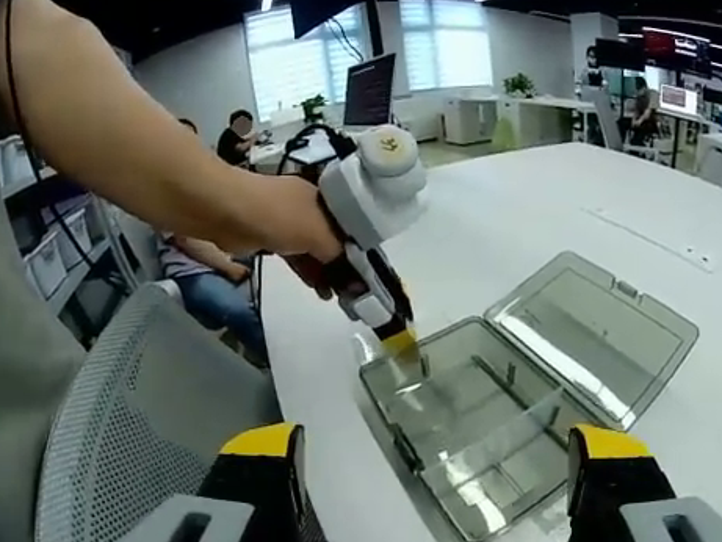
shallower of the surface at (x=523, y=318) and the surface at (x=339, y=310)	The surface at (x=523, y=318)
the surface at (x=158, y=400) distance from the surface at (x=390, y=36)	4796 mm
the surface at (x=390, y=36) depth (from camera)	3675 mm
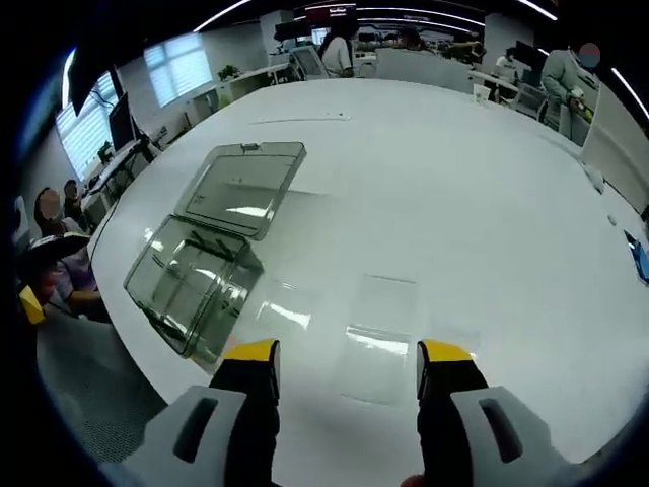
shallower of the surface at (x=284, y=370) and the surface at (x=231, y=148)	The surface at (x=284, y=370)
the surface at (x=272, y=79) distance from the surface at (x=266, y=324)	4595 mm
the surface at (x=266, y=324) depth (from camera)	173 mm
